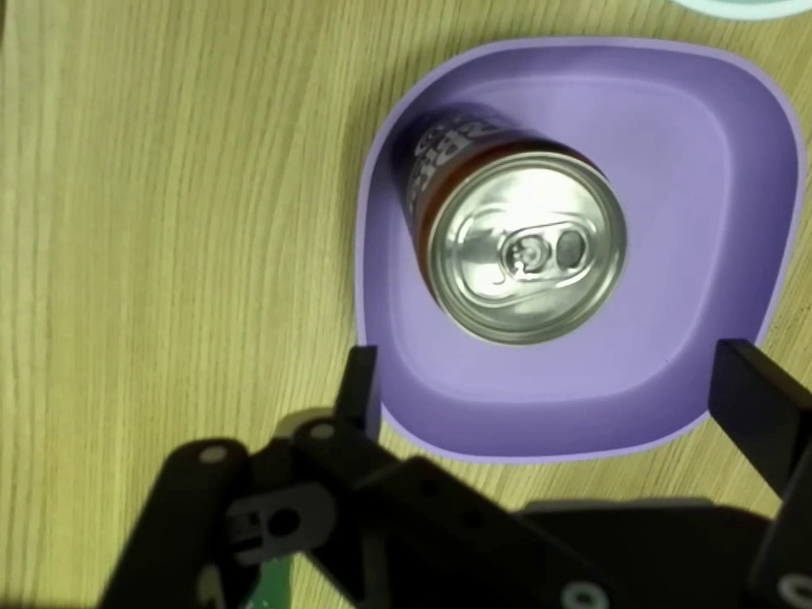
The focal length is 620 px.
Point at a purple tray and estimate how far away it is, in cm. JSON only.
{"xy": [666, 108], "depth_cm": 26.1}
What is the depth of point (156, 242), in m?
0.257
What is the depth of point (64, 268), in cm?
25.7
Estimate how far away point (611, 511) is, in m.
0.097
